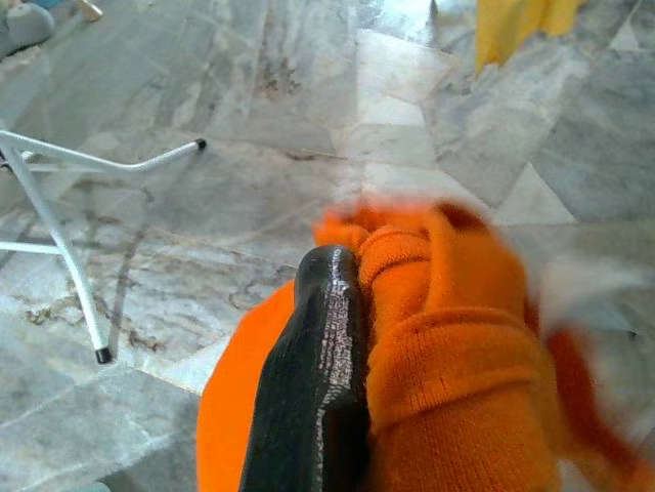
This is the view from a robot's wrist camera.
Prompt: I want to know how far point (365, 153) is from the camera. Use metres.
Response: 1.040 m.

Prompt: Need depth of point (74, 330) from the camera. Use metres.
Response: 0.966 m.

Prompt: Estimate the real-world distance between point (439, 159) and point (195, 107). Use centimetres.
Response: 73.1 cm.

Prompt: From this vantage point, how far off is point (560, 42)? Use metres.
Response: 1.107 m.

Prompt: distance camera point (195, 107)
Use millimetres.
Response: 1234 mm.

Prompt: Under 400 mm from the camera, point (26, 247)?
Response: Nope.

